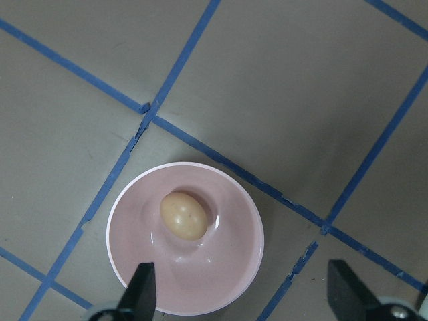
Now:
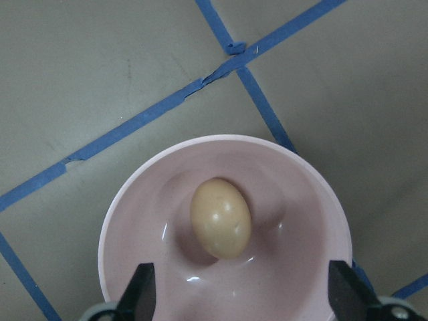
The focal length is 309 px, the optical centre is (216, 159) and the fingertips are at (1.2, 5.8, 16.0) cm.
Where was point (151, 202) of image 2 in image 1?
[138, 225]
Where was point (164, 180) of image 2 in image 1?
[139, 209]
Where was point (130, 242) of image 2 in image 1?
[134, 254]
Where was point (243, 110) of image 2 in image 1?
[168, 142]
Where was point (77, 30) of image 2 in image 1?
[48, 145]
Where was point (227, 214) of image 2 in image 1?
[184, 212]
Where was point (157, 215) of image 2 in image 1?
[146, 231]
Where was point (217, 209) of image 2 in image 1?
[177, 212]
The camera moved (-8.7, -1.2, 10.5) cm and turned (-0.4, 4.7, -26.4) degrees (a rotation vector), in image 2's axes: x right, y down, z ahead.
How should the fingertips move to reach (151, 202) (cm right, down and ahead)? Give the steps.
Match in image 1: (138, 225)
Lens distortion: small
With the camera's turn undone = (138, 225) rotated by (0.4, -4.7, 26.4) degrees = (90, 176)
Disparity in x = 90 - 151 = -61 px
Pixels from centre = 90 - 216 = -126 px
Depth = (focal length * move right - pixels from centre * move ahead) / disparity = (309 * (-8.7) - (-126) * 10.5) / (-61) = (-2688.3 - (-1323)) / (-61) = -1365.3 / (-61) = 22.4 cm
Right of the camera = (x - centre x) * depth / focal length = (151 - 216) * 22.4 / 309 = -4.7 cm
Down from the camera = (y - centre y) * depth / focal length = (202 - 159) * 22.4 / 309 = 3.1 cm
Offset = (right, down, depth) - fingertips = (-4.7, 3.1, 22.4) - (1.2, 5.8, 16.0) = (-5.9, -2.7, 6.4) cm
Between the fingers? no
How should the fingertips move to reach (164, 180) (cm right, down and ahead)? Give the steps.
Match in image 1: (139, 209)
Lens distortion: small
With the camera's turn undone = (139, 209) rotated by (0.4, -4.7, 26.4) degrees = (98, 162)
Disparity in x = 98 - 164 = -66 px
Pixels from centre = 98 - 216 = -118 px
Depth = (focal length * move right - pixels from centre * move ahead) / disparity = (309 * (-8.7) - (-118) * 10.5) / (-66) = (-2688.3 - (-1239)) / (-66) = -1449.3 / (-66) = 22.0 cm
Right of the camera = (x - centre x) * depth / focal length = (164 - 216) * 22.0 / 309 = -3.7 cm
Down from the camera = (y - centre y) * depth / focal length = (180 - 159) * 22.0 / 309 = 1.5 cm
Offset = (right, down, depth) - fingertips = (-3.7, 1.5, 22.0) - (1.2, 5.8, 16.0) = (-4.9, -4.3, 6.0) cm
Between the fingers? no
